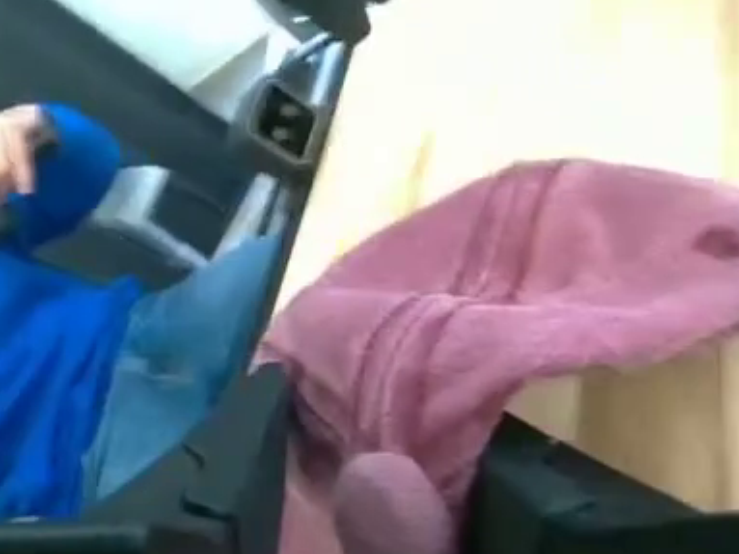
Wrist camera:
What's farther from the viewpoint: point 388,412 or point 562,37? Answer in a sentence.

Of point 388,412 and point 562,37, the more distant from the viewpoint is point 562,37.

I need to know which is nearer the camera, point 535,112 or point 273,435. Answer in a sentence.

For point 535,112 versus point 273,435, closer to the camera is point 273,435.

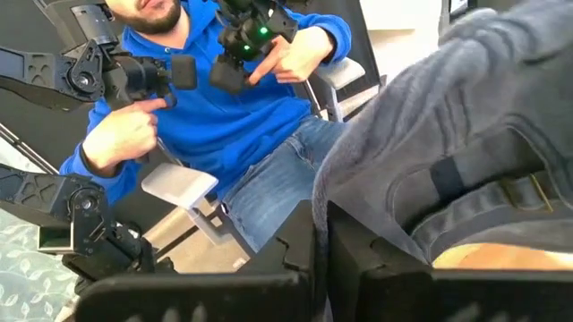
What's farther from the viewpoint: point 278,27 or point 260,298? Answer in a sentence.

Of point 278,27 and point 260,298, the more distant from the viewpoint is point 278,27.

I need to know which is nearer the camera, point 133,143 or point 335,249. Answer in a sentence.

For point 133,143 versus point 335,249, closer to the camera is point 335,249.

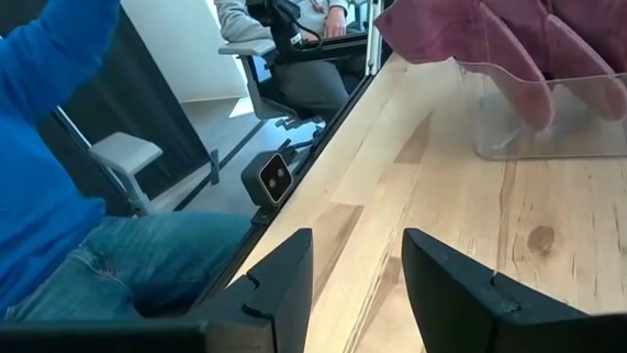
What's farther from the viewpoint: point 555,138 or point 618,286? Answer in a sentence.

Of point 555,138 and point 618,286, the more distant from the viewpoint is point 555,138.

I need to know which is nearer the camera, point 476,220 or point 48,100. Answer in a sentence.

For point 476,220 versus point 48,100, closer to the camera is point 476,220.

